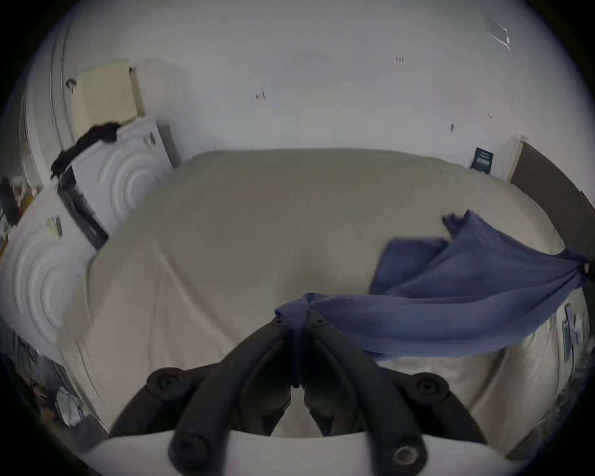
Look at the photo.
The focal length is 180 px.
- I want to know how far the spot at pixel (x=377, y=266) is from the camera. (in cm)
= 29.3
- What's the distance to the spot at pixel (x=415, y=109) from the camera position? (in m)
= 0.587
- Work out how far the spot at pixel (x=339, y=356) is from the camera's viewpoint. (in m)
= 0.062
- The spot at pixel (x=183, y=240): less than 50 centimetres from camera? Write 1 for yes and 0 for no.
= 1
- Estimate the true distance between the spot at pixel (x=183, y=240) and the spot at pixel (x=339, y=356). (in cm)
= 42.8
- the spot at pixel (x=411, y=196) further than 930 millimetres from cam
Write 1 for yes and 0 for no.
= 0
